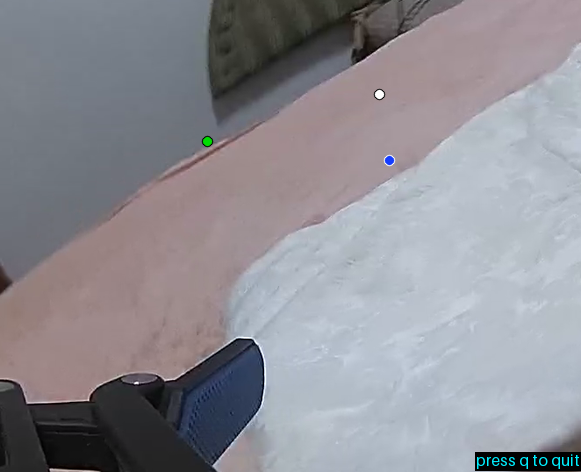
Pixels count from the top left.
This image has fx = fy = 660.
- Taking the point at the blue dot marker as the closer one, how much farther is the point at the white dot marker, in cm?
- 16.1 cm.
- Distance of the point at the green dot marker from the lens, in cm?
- 160.3 cm.
